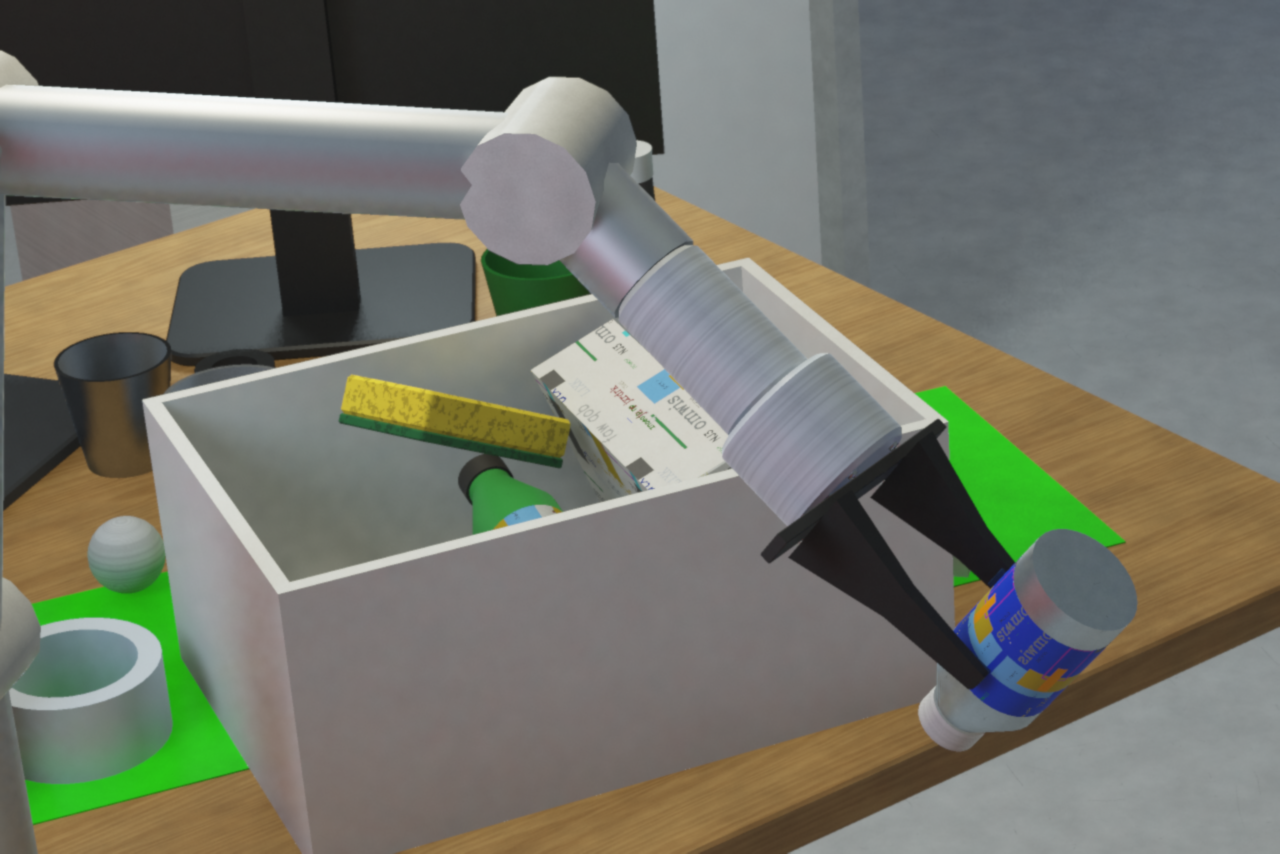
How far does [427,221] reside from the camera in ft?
8.41

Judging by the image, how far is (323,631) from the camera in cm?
170.8

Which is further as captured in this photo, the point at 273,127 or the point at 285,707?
the point at 285,707

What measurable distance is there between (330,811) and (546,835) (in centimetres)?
11.8

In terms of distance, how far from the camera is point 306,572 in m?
1.98

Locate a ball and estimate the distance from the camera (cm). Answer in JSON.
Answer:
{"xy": [126, 554], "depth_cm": 203.0}

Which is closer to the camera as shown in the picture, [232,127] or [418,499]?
[232,127]

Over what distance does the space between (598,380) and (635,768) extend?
0.784ft

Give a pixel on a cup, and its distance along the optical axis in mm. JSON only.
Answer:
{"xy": [114, 397], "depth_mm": 2168}

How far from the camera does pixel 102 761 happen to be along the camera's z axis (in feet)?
6.11

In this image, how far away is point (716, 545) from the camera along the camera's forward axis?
1.78 metres

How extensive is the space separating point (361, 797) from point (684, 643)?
0.629 feet

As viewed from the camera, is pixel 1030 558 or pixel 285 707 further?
pixel 285 707

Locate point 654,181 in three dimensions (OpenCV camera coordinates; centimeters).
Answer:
(1.6, -27.4, 373.4)

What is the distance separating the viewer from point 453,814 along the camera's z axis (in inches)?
70.21

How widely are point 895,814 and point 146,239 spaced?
102.1 cm

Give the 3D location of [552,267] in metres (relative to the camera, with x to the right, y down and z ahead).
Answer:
(-0.061, -0.111, 2.335)

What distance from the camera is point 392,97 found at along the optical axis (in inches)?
92.72

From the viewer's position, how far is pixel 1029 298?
4559mm
